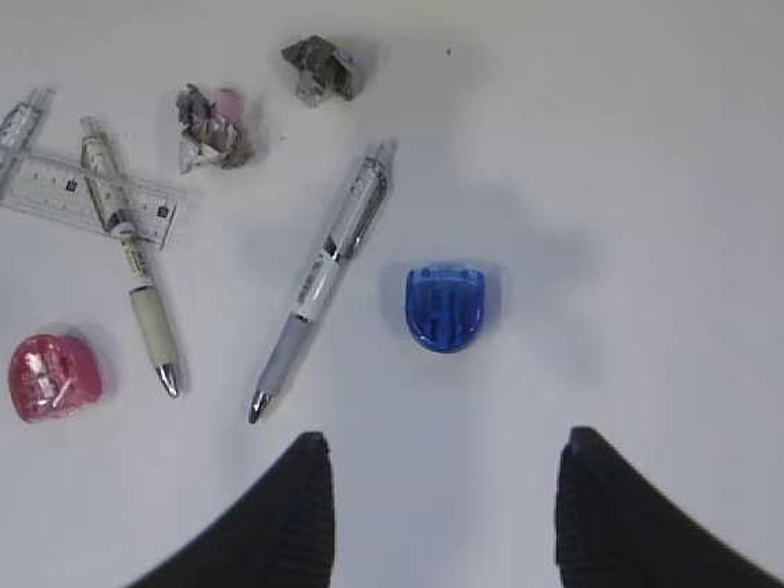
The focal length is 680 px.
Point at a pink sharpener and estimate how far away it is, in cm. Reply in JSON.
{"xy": [53, 368], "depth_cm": 32.6}
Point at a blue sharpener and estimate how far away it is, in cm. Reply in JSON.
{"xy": [446, 294], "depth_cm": 31.3}
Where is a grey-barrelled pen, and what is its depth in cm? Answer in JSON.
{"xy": [368, 190], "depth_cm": 33.0}
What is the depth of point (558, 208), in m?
0.328
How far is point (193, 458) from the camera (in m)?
0.331
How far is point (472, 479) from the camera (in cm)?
31.7
